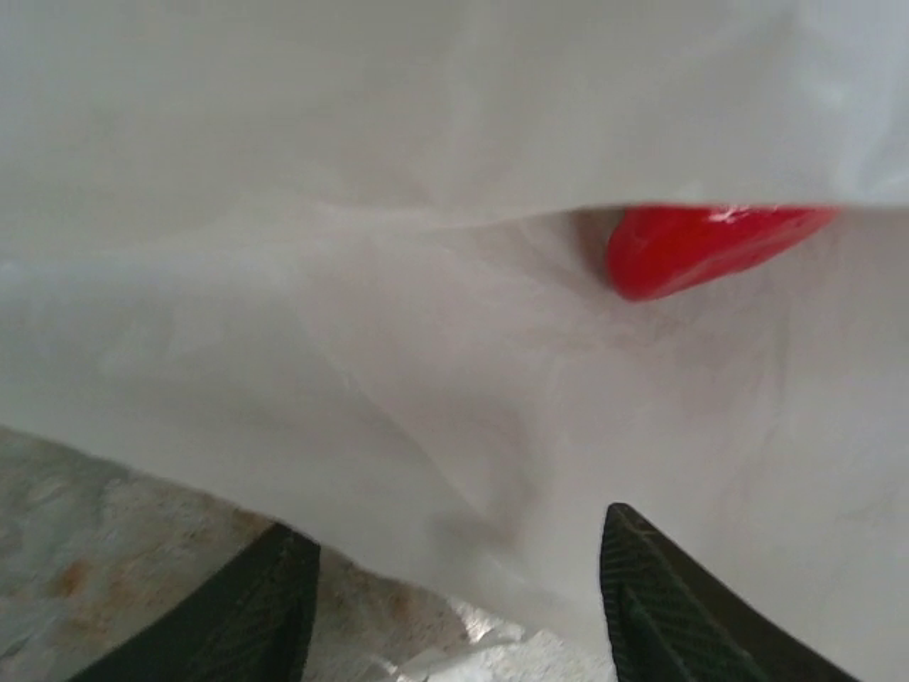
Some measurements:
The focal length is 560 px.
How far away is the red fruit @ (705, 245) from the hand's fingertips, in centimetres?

Roughly 7.5 centimetres.

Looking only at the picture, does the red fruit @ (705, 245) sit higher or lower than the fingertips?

Higher.

